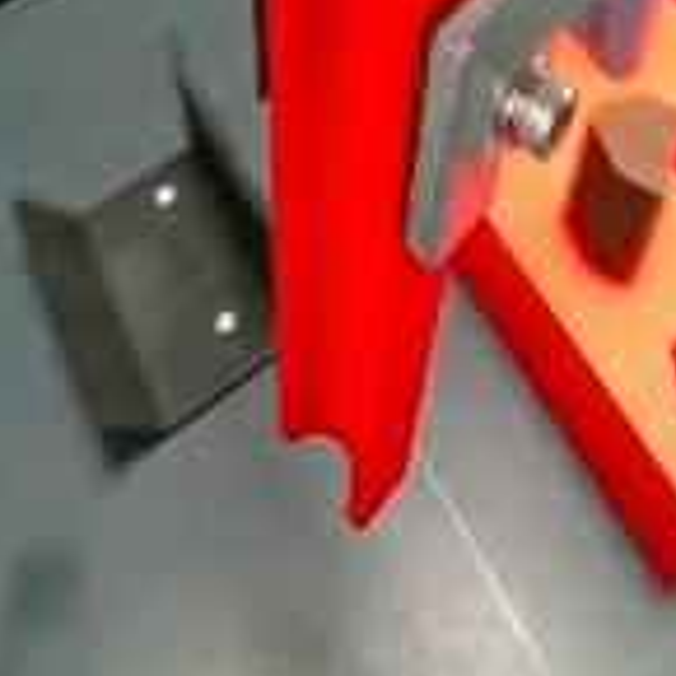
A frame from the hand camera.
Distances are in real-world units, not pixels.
Checking: how far is point (664,603) from point (16,81)?
roughly 43.3 centimetres

Out of point (67,412) and point (16,81), which one is the farther away?
point (16,81)

From the camera, how far is point (90,62)?
roughly 46.7 centimetres

